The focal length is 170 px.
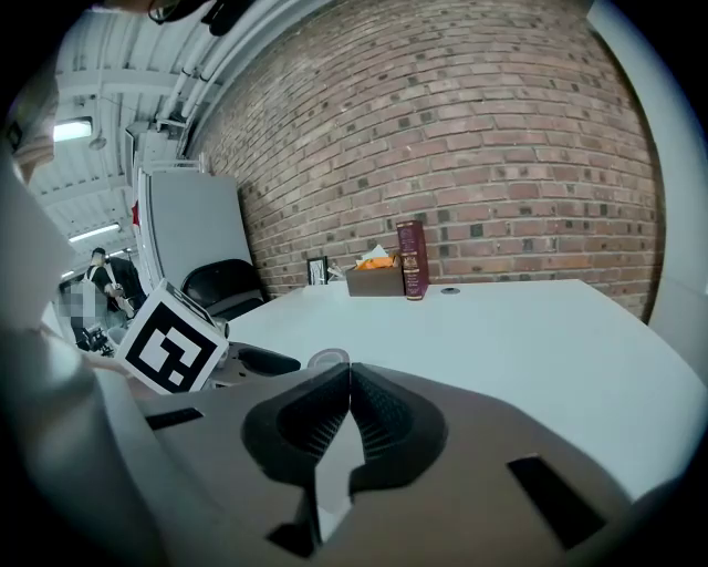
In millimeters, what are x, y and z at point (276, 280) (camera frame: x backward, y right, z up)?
(-935, -461, 13)

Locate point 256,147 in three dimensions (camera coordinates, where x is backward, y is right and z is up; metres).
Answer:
(-0.708, -0.549, 0.757)

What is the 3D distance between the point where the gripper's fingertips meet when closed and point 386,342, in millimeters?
225

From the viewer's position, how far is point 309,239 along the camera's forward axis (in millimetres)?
728

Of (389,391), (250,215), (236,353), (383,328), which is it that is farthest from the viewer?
(250,215)

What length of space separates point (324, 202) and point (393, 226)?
29.9 centimetres

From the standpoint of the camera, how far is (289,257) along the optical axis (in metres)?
0.824

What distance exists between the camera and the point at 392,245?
567 mm

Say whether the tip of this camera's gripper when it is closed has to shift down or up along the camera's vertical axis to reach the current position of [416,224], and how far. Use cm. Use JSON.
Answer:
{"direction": "up", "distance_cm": 20.6}

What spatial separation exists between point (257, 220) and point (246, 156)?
42.0 cm

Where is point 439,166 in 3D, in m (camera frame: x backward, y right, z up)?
(-0.417, 0.259, 0.353)

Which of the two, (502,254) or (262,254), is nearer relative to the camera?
(502,254)

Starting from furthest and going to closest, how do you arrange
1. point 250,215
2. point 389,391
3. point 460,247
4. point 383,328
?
point 250,215
point 460,247
point 383,328
point 389,391

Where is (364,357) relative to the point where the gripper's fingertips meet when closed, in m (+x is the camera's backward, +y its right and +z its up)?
(-0.185, 0.026, -0.083)

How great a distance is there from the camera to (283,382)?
0.241 ft

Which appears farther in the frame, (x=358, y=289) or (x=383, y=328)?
(x=358, y=289)

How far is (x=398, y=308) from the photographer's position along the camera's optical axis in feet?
1.386

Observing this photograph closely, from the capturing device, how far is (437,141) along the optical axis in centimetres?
39.0

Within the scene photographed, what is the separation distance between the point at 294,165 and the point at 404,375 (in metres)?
0.853

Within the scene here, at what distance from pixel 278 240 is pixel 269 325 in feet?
1.673

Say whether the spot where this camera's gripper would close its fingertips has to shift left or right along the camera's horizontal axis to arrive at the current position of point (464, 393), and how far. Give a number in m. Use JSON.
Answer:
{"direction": "right", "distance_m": 0.058}

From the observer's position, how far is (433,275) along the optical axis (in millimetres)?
533

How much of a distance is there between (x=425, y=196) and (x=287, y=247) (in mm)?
665

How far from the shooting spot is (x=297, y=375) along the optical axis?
8.2 cm

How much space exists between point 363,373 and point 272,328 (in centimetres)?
45.3

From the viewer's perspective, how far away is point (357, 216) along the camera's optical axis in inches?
23.24

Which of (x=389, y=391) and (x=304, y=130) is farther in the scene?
(x=304, y=130)
